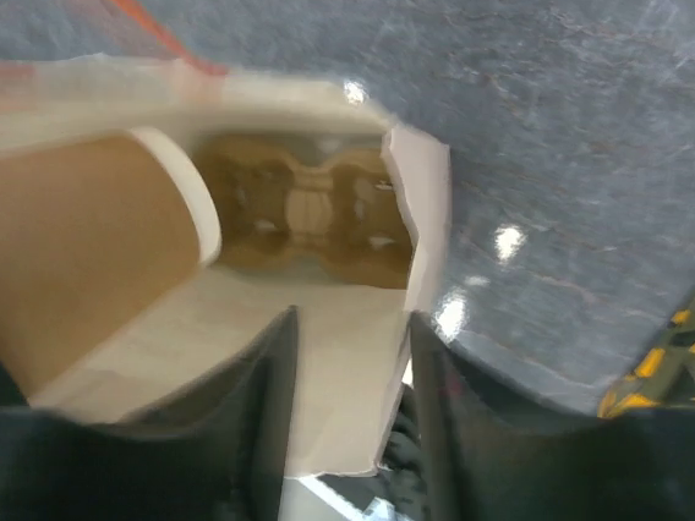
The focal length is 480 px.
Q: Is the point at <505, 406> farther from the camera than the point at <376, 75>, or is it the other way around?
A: The point at <376, 75>.
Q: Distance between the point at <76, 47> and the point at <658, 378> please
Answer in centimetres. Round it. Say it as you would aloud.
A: Sixty centimetres.
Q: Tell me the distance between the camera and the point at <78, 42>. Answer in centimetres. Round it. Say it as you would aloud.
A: Forty-six centimetres.
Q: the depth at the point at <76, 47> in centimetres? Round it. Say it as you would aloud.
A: Forty-six centimetres.
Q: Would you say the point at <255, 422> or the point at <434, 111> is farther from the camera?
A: The point at <434, 111>.
